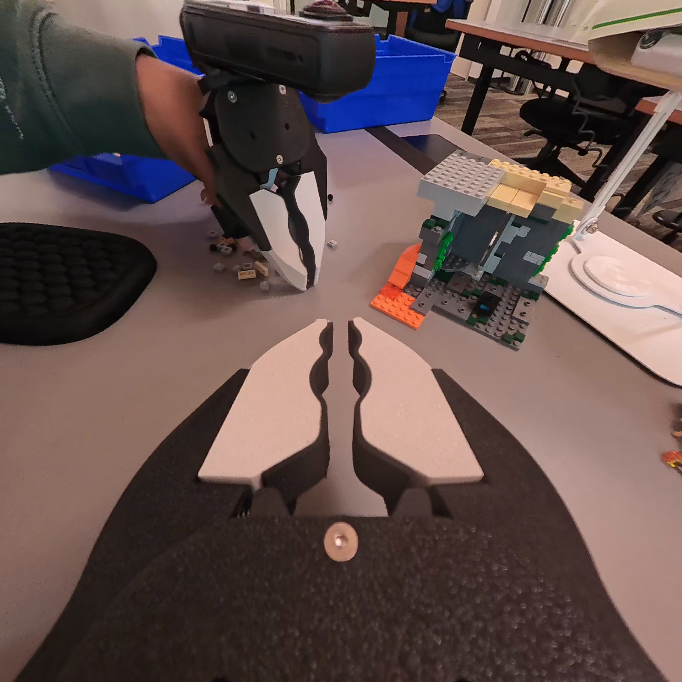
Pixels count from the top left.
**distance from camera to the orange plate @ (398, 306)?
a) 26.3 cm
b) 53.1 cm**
a

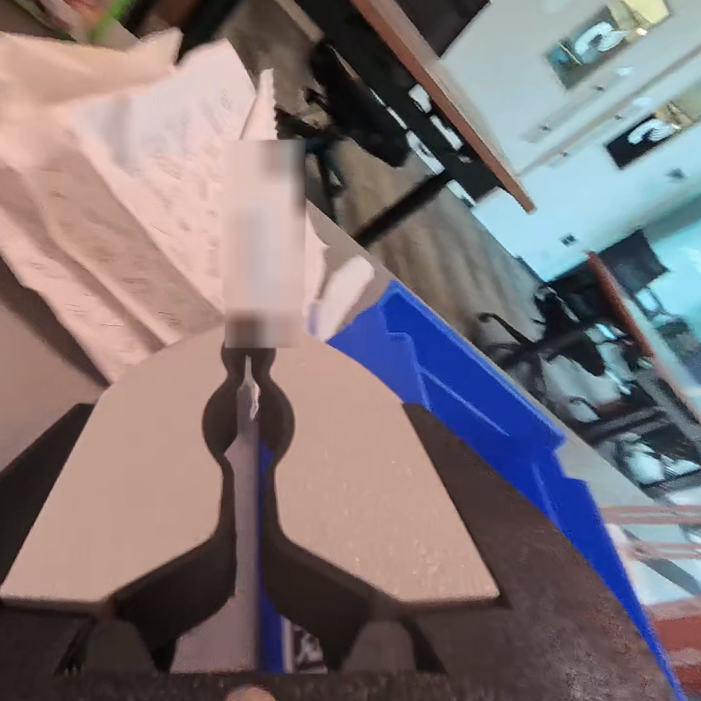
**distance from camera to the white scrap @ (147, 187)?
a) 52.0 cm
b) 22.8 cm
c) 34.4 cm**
b

